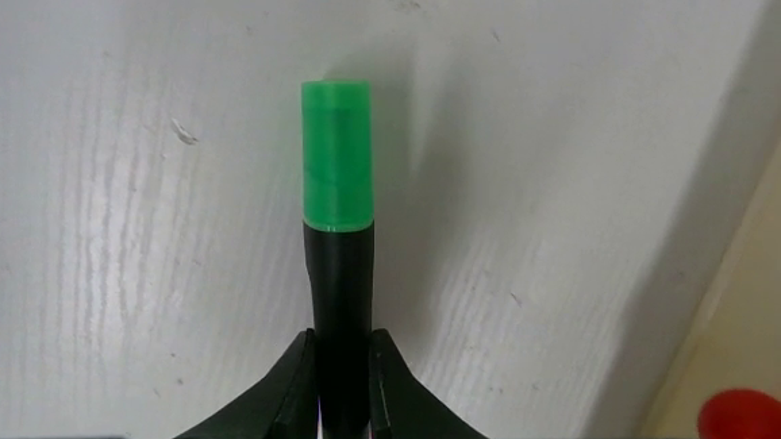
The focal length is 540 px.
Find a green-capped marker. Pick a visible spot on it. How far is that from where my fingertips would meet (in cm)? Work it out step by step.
Where the fingertips would meet: at (347, 343), depth ≈ 14.9 cm
Green-capped marker: at (338, 149), depth ≈ 11.5 cm
Ahead = object depth - fingertip depth = 11.5 - 14.9 = -3.4 cm
Right of the fingertips ≈ -0.1 cm
Down from the fingertips ≈ -4.6 cm
Straight-line distance = √(ahead² + right² + down²) = √((-3.4)² + (-0.1)² + (-4.6)²) = 5.7 cm
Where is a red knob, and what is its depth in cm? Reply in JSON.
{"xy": [749, 424], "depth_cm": 11.7}
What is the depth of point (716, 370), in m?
0.139
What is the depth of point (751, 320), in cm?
13.1
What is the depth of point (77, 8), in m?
0.128
